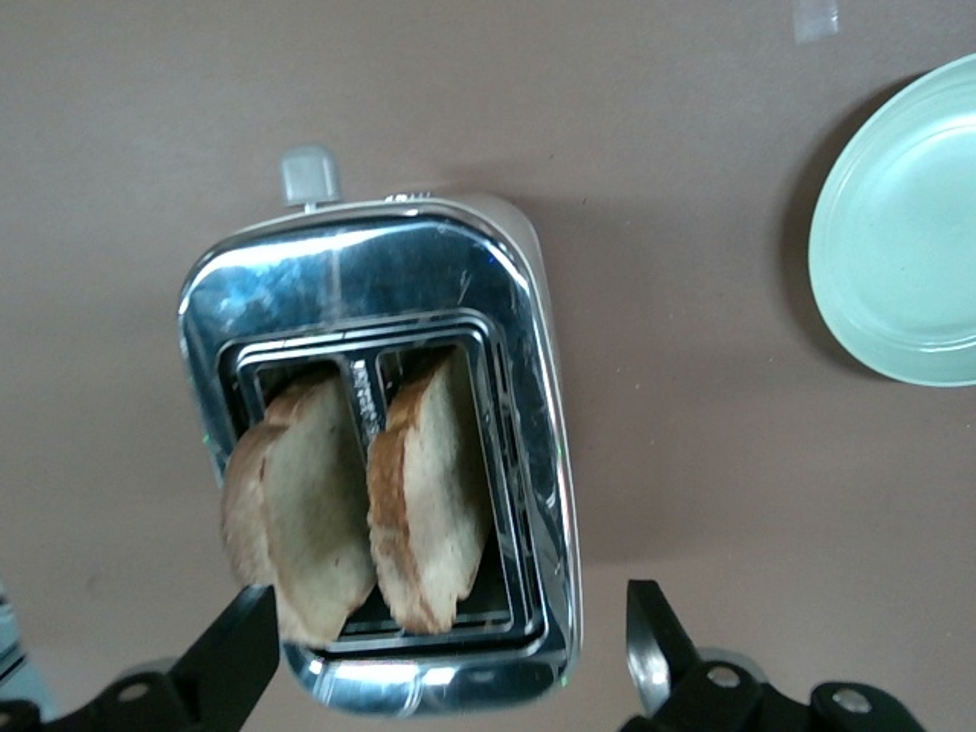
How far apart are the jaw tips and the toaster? 95 millimeters
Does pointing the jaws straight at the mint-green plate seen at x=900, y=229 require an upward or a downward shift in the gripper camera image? Up
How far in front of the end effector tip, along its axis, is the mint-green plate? 219 millimeters
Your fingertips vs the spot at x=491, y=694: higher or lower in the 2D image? Higher
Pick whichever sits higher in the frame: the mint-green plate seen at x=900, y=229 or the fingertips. The mint-green plate seen at x=900, y=229
